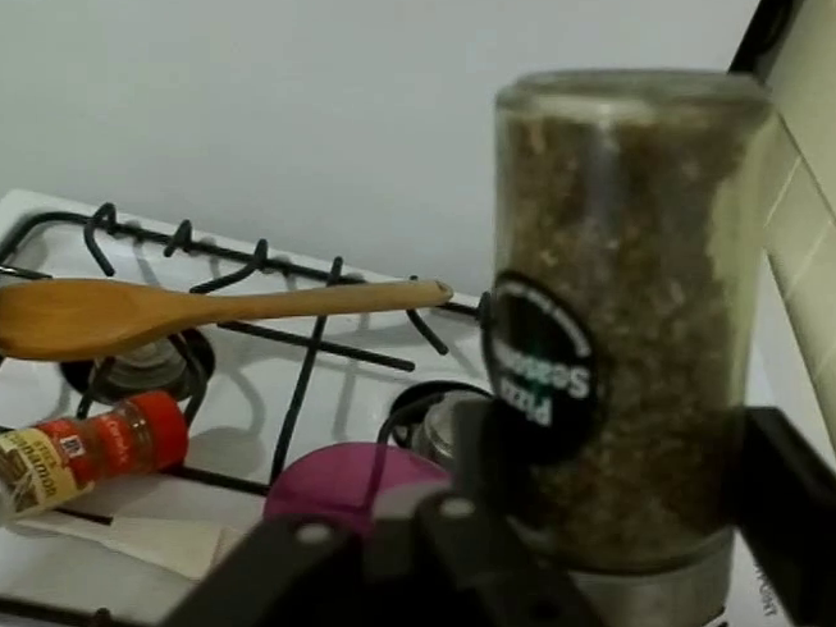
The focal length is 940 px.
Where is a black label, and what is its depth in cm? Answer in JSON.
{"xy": [540, 344], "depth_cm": 14.2}
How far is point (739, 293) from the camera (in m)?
0.140
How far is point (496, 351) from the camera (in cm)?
15.3
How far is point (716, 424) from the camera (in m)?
0.145
